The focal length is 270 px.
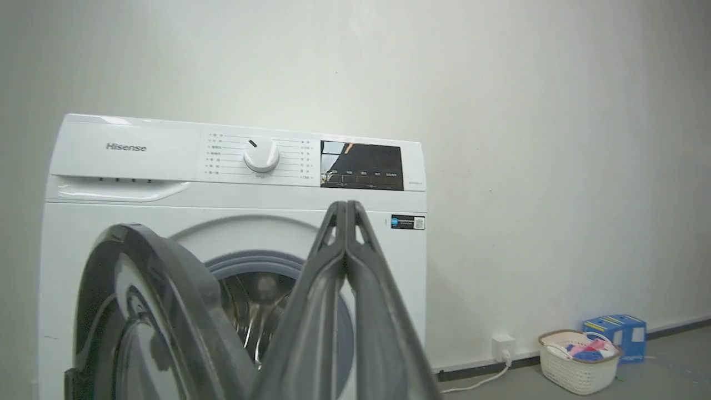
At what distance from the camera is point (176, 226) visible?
0.403 meters

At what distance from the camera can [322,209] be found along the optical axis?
1.509ft

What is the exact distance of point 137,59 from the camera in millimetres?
897

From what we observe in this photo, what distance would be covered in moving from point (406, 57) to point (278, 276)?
97.8 cm

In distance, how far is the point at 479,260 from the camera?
1.145 m

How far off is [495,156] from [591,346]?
88.2cm

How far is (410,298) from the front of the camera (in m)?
0.482

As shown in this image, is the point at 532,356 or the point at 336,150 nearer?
the point at 336,150

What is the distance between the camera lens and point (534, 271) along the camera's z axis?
1.194m

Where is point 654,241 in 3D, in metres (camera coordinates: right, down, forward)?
(1.581, 0.248, 1.335)

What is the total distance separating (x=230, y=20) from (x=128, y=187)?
0.833 metres

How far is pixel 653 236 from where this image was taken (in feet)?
4.370

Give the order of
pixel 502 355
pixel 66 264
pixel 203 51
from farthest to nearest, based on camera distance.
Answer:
pixel 502 355
pixel 203 51
pixel 66 264

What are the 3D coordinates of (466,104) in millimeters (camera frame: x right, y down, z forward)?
(471, -370, 1119)

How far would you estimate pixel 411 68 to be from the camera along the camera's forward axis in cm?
107.8

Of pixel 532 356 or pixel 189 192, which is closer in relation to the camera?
pixel 189 192

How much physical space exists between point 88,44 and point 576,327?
229.4 cm

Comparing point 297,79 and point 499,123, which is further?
point 499,123

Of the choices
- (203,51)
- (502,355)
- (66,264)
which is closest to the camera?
(66,264)

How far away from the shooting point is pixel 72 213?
370 mm

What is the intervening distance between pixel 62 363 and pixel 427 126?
1139 mm

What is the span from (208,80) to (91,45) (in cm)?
39.6

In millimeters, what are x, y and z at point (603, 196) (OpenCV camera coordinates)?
(1205, 12, 1261)
